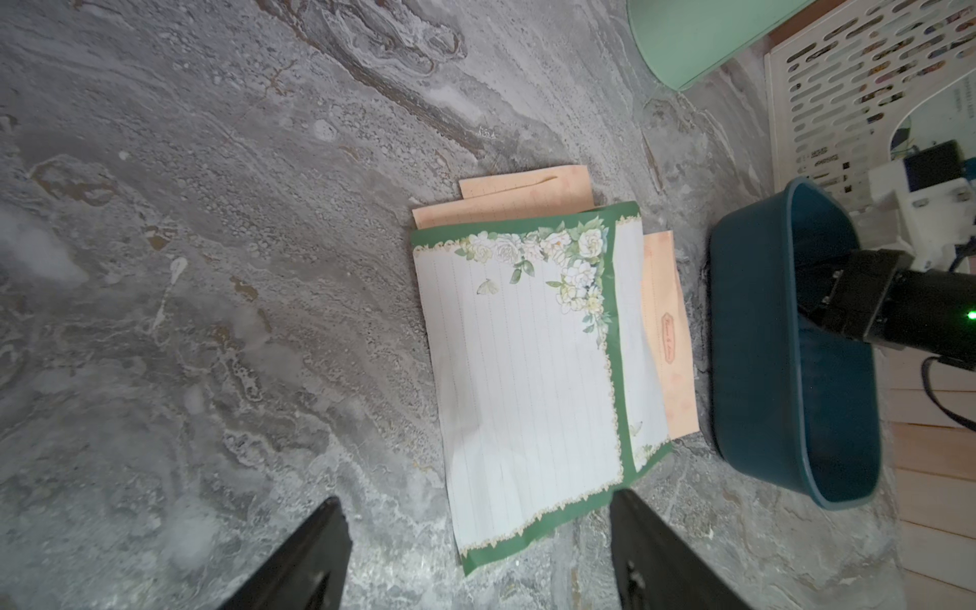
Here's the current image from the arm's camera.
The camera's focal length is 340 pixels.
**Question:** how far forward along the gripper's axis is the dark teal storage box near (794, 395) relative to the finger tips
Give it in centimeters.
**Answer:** about 12.6 centimeters

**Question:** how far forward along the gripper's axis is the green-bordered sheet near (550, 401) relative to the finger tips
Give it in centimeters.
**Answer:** about 9.1 centimeters

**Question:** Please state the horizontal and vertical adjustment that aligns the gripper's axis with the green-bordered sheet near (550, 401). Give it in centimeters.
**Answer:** right: 4.1 centimeters and down: 4.4 centimeters

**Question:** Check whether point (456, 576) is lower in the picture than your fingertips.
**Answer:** yes

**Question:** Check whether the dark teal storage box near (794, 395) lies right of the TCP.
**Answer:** yes

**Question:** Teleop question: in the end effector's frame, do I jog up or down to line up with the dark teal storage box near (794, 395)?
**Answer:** down

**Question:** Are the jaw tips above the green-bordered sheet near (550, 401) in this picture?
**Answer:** no

